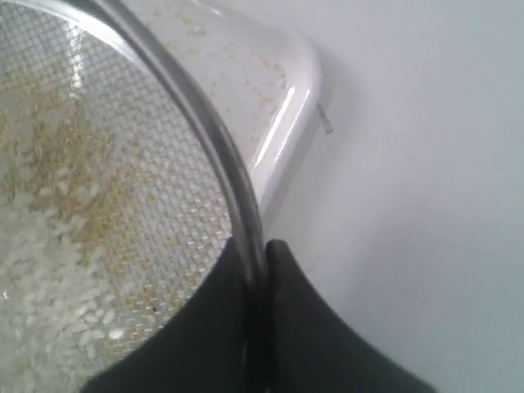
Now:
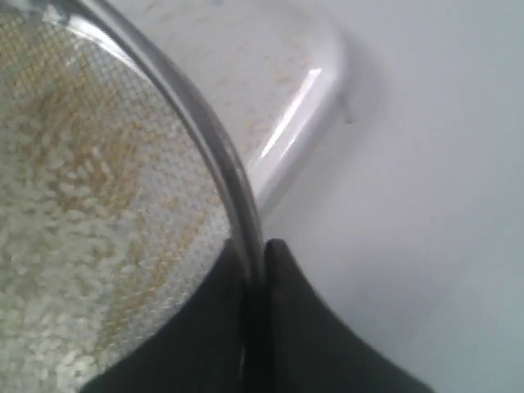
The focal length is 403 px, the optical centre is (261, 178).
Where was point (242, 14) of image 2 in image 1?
[213, 49]
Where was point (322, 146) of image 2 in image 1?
[308, 157]
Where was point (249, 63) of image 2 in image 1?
[227, 92]
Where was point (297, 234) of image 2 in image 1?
[299, 244]
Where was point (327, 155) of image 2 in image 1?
[315, 164]
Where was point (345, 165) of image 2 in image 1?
[333, 171]
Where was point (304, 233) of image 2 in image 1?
[306, 242]
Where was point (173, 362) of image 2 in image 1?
on the gripper
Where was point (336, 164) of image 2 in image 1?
[324, 171]
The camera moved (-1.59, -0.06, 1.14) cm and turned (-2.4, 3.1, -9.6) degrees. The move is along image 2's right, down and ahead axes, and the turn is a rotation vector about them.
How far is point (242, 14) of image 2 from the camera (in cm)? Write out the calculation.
In image 1: (213, 49)
Lens distortion: small
Corrected for the turn = (213, 49) rotated by (2.4, -3.1, 9.6) degrees = (214, 21)
Shift in x = 214 - 242 = -28 px
Pixels from centre = 214 - 261 = -47 px
Depth = (focal length * move right - pixels from centre * move ahead) / shift = (403 * (-1.59) - (-47) * 1.14) / (-28) = (-640.77 - (-53.58)) / (-28) = -587.19 / (-28) = 21.0 cm
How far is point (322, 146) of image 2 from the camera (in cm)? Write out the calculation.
In image 1: (308, 157)
Lens distortion: small
Corrected for the turn = (308, 157) rotated by (2.4, -3.1, 9.6) degrees = (290, 147)
Shift in x = 290 - 322 = -32 px
Pixels from centre = 290 - 261 = 29 px
Depth = (focal length * move right - pixels from centre * move ahead) / shift = (403 * (-1.59) - 29 * 1.14) / (-32) = (-640.77 - 33.06) / (-32) = -673.83 / (-32) = 21.1 cm
